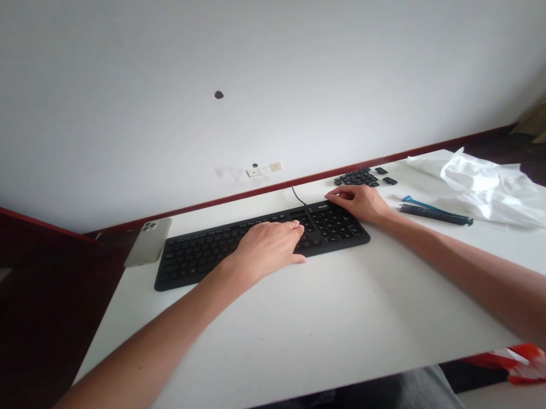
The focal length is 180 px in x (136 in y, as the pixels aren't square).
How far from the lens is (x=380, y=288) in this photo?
26.4cm

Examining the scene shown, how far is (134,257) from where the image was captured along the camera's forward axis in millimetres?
427

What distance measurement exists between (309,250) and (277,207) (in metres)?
0.157

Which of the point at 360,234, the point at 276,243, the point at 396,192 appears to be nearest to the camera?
the point at 276,243

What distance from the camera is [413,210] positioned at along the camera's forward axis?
1.121ft

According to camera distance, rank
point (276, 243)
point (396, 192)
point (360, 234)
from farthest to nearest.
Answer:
point (396, 192)
point (360, 234)
point (276, 243)

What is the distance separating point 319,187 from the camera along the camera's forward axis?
0.467 metres

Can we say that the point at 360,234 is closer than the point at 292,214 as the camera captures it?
Yes

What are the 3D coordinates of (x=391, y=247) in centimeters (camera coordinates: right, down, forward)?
(20.6, 9.8, 29.9)

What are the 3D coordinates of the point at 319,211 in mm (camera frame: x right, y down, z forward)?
(104, 20, 390)

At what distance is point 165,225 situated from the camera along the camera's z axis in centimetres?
49.0

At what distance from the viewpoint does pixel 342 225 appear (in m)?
0.354

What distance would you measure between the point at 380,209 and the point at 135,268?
53.9cm

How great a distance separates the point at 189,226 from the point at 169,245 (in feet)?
0.224

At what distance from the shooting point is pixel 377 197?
1.072 feet

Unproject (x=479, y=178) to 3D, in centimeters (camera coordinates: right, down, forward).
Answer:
(43.7, -7.3, 35.7)

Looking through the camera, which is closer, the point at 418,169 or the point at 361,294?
the point at 361,294

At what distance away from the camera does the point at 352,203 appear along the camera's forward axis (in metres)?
0.339

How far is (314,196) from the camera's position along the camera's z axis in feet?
1.440

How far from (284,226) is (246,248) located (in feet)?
0.240

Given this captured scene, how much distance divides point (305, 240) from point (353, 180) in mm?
261

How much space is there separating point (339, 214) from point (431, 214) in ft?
0.538
